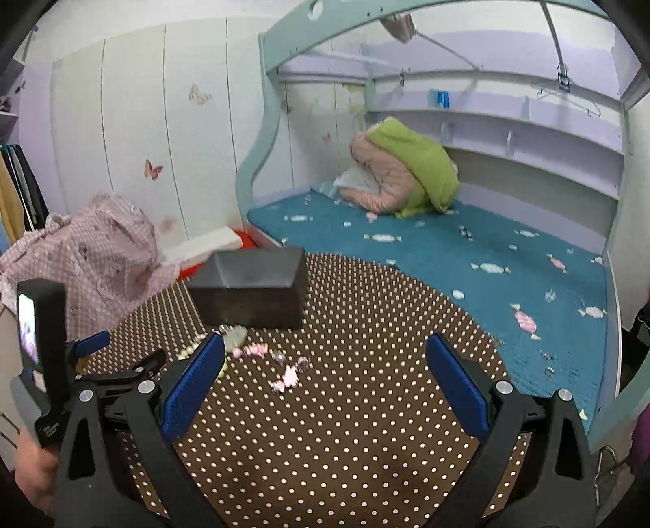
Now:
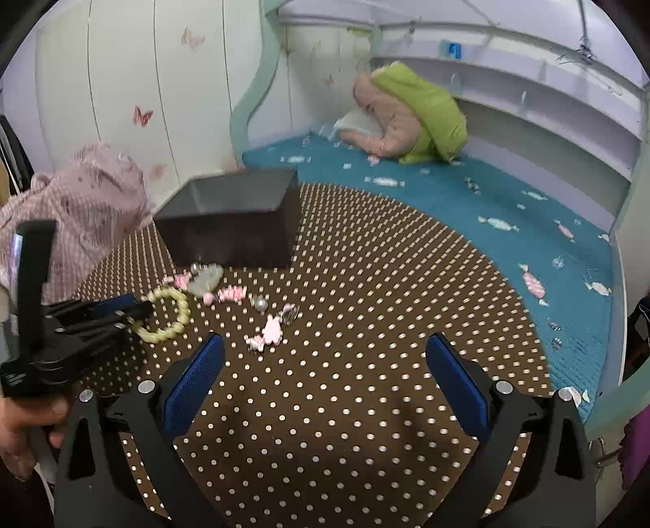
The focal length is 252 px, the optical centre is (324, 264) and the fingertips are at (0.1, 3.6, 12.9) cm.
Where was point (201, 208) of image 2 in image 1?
[226, 281]
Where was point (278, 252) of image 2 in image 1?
[292, 316]
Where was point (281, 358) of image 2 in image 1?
[297, 397]
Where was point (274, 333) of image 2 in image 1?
[292, 379]
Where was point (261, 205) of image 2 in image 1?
[278, 282]
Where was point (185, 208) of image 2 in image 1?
[211, 280]
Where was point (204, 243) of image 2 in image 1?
[229, 308]
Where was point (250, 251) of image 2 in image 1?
[268, 313]
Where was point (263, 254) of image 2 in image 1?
[280, 316]
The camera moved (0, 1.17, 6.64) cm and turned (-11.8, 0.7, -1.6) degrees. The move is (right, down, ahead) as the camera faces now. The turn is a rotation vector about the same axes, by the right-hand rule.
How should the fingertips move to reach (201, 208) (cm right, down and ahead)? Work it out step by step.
In image 1: (226, 281)
Lens distortion: too large to triangulate
Estimated depth ≈ 21.2 cm
Right of the camera ≈ -11.6 cm
Down from the camera ≈ -5.3 cm
Offset = (right, down, depth) − fingertips = (-11.6, -5.3, 21.2) − (0.1, 3.6, 12.9) = (-11.7, -8.9, 8.3) cm
Between the fingers? no
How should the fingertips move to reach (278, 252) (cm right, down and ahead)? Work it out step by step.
In image 1: (292, 316)
Lens distortion: too large to triangulate
Estimated depth ≈ 23.0 cm
Right of the camera = (x − centre x) × depth / focal length = (278 − 324) × 23.0 / 252 = -4.2 cm
Down from the camera = (y − centre y) × depth / focal length = (252 − 264) × 23.0 / 252 = -1.1 cm
Offset = (right, down, depth) − fingertips = (-4.2, -1.1, 23.0) − (0.1, 3.6, 12.9) = (-4.3, -4.7, 10.1) cm
Between the fingers? no
